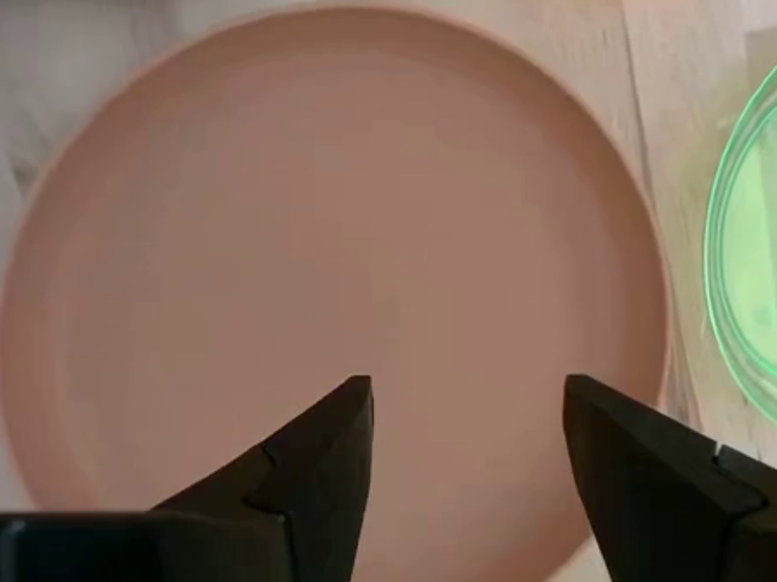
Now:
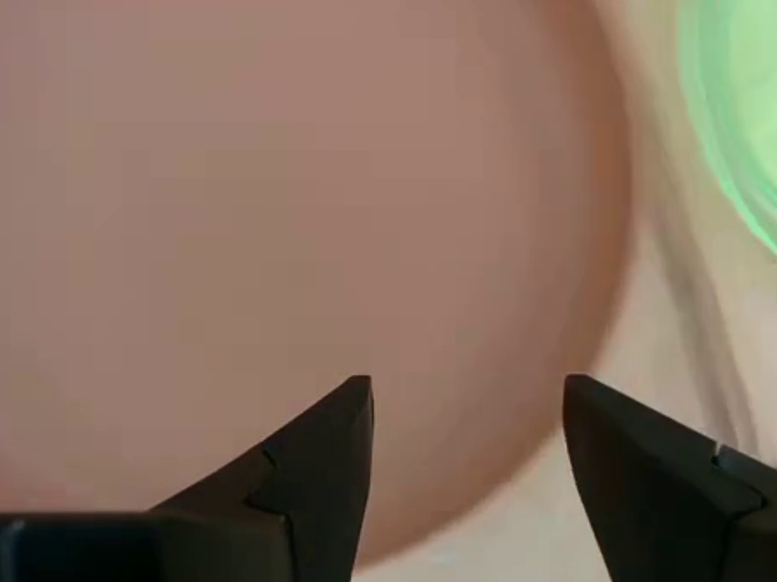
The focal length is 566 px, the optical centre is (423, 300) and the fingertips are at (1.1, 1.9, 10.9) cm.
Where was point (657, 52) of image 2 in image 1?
[674, 243]
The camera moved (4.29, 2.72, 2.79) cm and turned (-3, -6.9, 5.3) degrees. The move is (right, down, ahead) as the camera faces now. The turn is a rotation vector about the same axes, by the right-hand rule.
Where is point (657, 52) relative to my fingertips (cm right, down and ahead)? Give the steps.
Same point in image 1: (674, 243)
Lens distortion: small
Without the rotation = (674, 243) rotated by (3, 6.9, -5.3) degrees = (755, 180)
Shift in y = 180 - 52 = 128 px
Pixels from centre = 180 - 300 = -120 px
Depth = (focal length × move down - pixels from centre × move ahead) / shift = (566 × 2.72 - (-120) × 2.79) / 128 = (1539.52 - (-334.8)) / 128 = 1874.32 / 128 = 14.6 cm
Right of the camera = (x - centre x) × depth / focal length = (657 - 423) × 14.6 / 566 = 6.0 cm
Down from the camera = (y - centre y) × depth / focal length = (52 - 300) × 14.6 / 566 = -6.4 cm
Offset = (right, down, depth) - fingertips = (6.0, -6.4, 14.6) - (1.1, 1.9, 10.9) = (4.9, -8.3, 3.7) cm
Is that point where the fingertips would close? no
